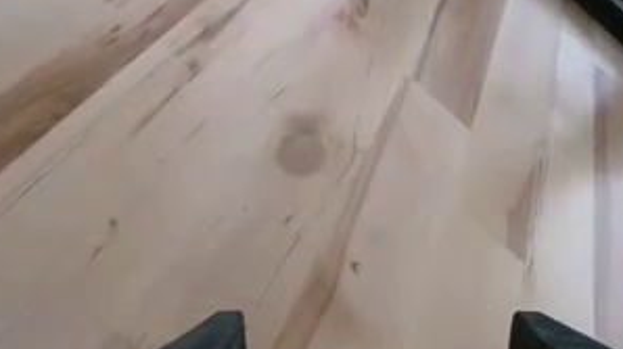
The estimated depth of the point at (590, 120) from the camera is 44.7 centimetres.
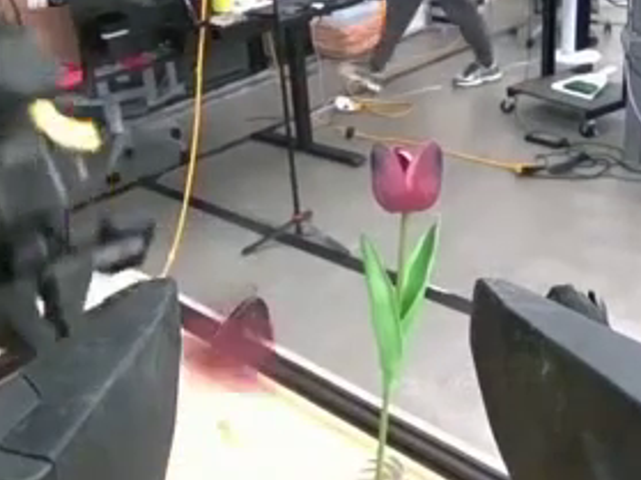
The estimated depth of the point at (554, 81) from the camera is 382.1 centimetres.
